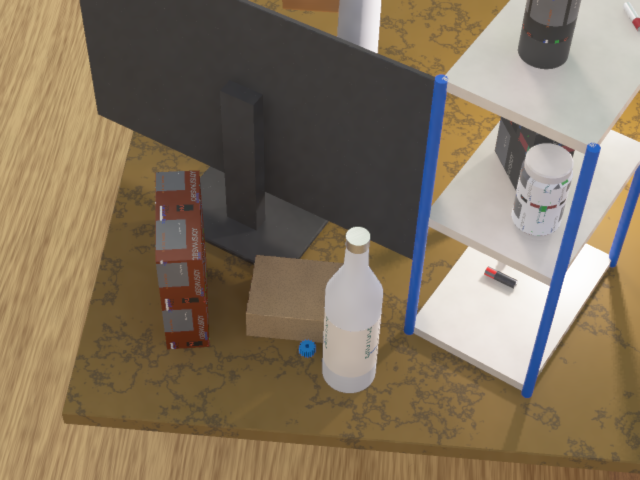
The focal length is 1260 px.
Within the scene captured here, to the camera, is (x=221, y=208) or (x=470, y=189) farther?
(x=221, y=208)

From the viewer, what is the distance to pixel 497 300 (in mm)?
1865

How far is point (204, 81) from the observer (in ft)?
5.922

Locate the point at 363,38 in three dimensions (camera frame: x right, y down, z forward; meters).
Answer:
(0.065, -0.302, 1.889)

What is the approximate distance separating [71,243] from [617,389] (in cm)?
171.3

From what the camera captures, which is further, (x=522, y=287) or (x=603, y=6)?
(x=522, y=287)

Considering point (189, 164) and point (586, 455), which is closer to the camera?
point (586, 455)

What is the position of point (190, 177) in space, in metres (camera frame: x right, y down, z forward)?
(-0.180, -0.087, 1.753)

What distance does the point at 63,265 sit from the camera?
10.137 feet

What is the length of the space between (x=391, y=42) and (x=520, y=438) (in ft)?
2.688

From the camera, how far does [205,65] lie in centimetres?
177.9

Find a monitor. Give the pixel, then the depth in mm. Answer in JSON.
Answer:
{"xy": [267, 119], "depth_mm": 1788}

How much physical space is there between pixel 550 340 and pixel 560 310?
0.190ft

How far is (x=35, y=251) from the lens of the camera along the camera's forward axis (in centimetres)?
311.6

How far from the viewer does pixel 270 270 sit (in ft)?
6.044

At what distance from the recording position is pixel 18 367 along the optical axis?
9.510 feet

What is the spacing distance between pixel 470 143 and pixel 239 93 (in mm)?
496

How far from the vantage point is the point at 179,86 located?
1845mm
